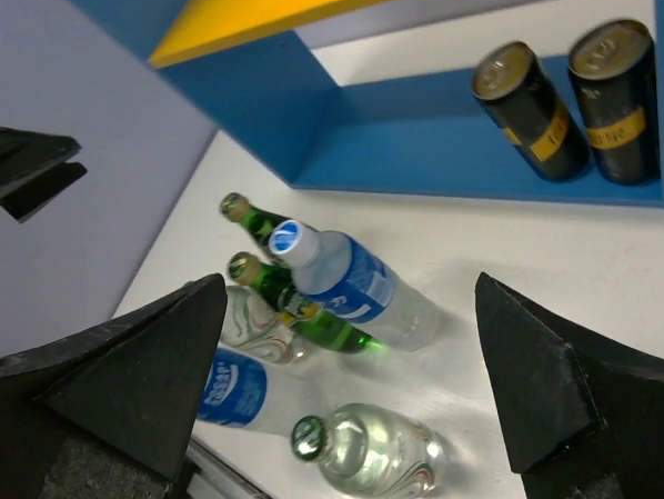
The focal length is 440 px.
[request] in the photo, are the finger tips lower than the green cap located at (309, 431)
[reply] no
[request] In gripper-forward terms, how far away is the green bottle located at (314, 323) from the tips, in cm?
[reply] 12.0
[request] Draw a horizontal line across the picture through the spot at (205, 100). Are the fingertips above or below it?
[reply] below
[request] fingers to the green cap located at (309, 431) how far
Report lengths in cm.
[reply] 18.0
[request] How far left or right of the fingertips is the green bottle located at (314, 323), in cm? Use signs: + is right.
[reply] -4.4
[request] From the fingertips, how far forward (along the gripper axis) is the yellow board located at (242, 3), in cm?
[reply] 33.5
